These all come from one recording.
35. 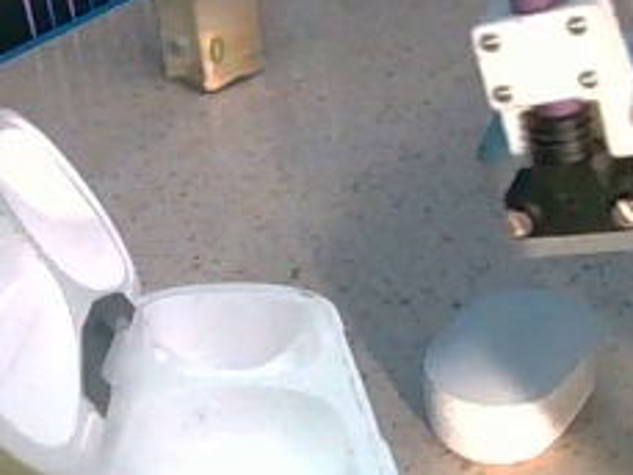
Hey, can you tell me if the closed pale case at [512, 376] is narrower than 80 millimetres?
Yes
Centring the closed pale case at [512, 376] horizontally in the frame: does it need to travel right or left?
left
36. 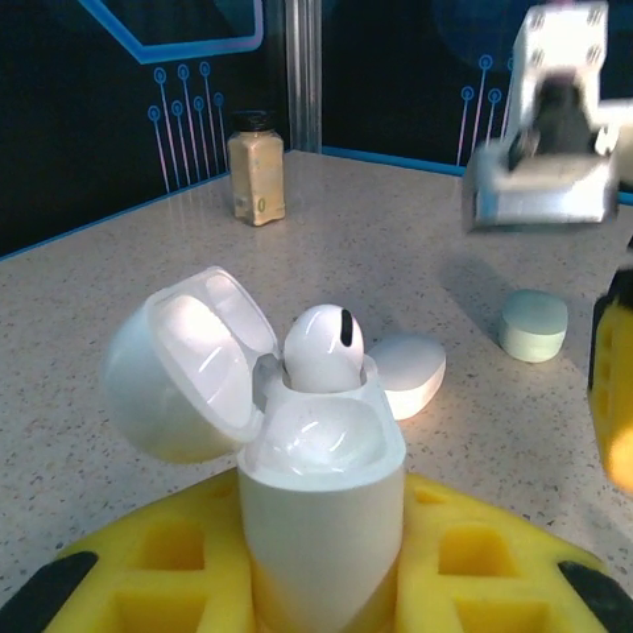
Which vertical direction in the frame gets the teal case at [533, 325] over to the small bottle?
up
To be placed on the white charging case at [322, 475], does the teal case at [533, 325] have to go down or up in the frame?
down
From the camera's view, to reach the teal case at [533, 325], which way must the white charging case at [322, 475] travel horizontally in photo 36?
right
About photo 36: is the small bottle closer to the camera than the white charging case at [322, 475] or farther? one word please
farther
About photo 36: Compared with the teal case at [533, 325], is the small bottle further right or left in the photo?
left
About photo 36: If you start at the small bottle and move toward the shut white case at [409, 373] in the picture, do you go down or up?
down
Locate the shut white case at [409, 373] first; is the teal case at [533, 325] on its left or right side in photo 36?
right
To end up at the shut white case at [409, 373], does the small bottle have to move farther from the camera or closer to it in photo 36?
closer
